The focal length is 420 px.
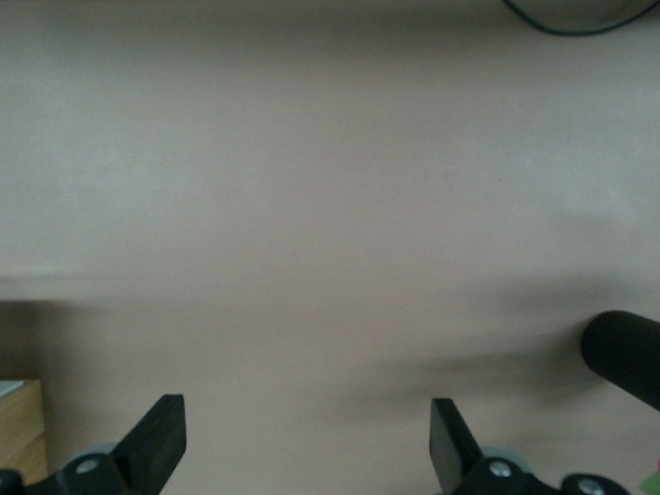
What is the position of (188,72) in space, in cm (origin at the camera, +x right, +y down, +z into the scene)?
(-18.5, -22.8, 55.1)

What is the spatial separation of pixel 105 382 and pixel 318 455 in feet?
1.040

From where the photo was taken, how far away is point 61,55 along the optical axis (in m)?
0.551

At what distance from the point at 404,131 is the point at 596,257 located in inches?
12.61

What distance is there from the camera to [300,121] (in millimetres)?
555

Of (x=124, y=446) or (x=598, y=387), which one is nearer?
(x=124, y=446)

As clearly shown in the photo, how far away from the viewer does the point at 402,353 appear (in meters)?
0.580

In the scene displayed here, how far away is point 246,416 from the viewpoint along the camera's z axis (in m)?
0.588

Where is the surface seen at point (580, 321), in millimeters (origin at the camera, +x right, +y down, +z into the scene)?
(353, 104, 576)

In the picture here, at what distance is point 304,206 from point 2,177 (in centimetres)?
40.4

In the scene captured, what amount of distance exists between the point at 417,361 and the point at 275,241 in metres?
0.258

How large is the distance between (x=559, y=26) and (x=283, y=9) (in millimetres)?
363

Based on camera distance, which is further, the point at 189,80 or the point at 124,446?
the point at 189,80

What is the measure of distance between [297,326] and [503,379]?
0.990 feet

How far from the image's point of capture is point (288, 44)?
548mm

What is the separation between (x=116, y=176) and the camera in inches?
22.14

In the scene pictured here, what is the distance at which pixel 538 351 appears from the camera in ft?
1.901

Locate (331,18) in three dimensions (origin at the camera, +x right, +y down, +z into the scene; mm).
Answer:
(1, -297, 545)

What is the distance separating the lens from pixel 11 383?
0.569 meters

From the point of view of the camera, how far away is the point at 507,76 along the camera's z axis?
1.803ft

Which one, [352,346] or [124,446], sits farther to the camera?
[352,346]
